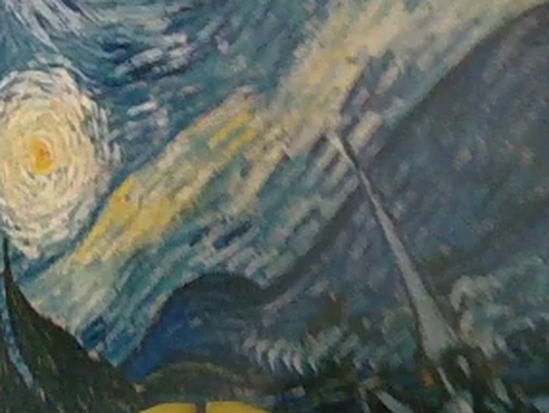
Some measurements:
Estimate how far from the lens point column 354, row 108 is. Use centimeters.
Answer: Point column 354, row 108 sits about 9.7 cm away.
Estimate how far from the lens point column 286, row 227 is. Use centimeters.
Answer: Point column 286, row 227 sits about 10.2 cm away.
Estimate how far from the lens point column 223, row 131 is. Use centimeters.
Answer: Point column 223, row 131 sits about 10.7 cm away.
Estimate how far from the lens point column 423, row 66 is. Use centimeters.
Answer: Point column 423, row 66 sits about 9.2 cm away.
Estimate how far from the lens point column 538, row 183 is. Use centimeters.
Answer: Point column 538, row 183 sits about 8.6 cm away.
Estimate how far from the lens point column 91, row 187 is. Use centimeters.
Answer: Point column 91, row 187 sits about 11.9 cm away.
